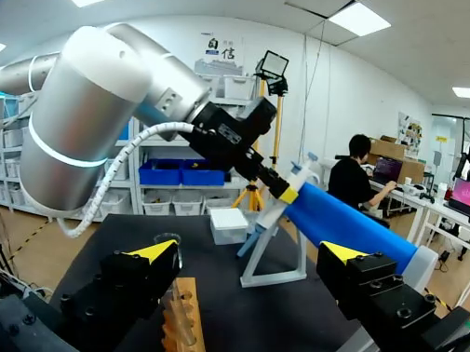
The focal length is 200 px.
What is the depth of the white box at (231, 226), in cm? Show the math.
True size ≈ 10.8 cm
Endpoints: (210, 226), (247, 226)
Size in pixels = 247 - 210 = 37 px
Distance from the camera = focal length * true size / size in pixels = 200 * 10.8 / 37 = 58.4 cm
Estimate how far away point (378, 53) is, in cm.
219.2
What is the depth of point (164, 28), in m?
1.799
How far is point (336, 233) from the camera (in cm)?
20.8
